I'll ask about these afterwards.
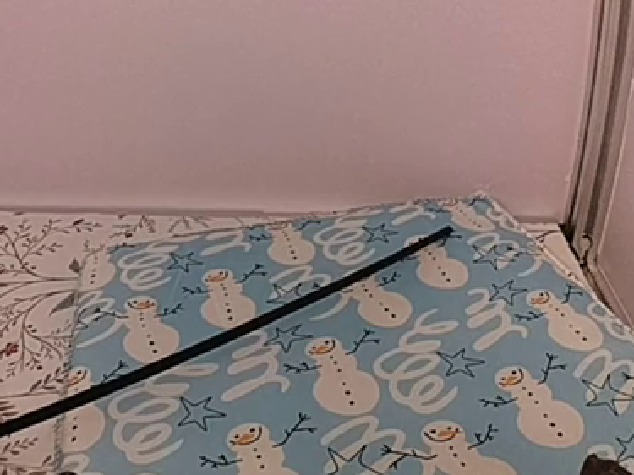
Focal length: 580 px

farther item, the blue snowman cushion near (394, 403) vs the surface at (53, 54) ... The surface at (53, 54)
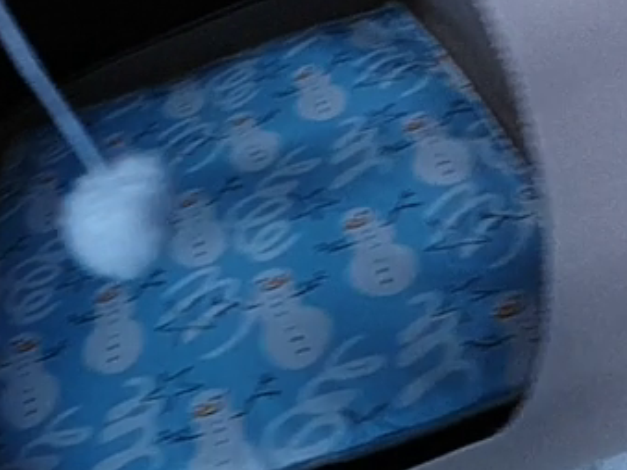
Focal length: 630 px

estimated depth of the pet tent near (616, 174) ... 5.9 inches
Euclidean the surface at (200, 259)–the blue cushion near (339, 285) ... 3.2 inches
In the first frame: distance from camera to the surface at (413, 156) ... 19.5 inches
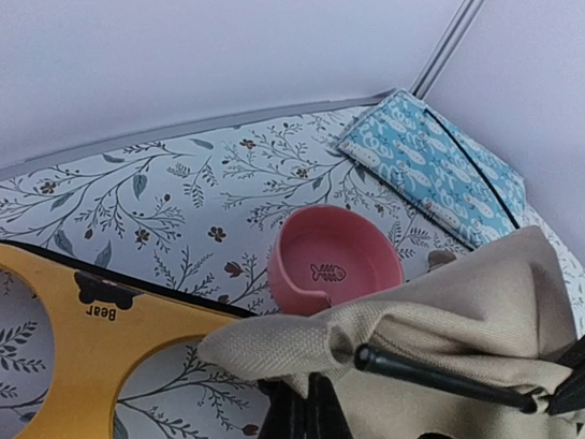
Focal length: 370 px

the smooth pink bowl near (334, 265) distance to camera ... 13.9 inches
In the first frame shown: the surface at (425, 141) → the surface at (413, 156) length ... 0.7 inches
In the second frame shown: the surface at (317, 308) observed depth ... 11.9 inches
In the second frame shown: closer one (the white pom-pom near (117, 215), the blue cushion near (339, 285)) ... The white pom-pom
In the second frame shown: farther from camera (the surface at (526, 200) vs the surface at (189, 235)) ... The surface at (189, 235)
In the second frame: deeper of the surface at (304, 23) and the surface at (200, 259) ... The surface at (304, 23)
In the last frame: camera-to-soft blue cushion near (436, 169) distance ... 21.6 inches
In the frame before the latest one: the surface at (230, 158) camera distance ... 15.2 inches
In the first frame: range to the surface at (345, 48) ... 17.9 inches
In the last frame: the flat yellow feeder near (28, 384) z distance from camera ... 7.7 inches
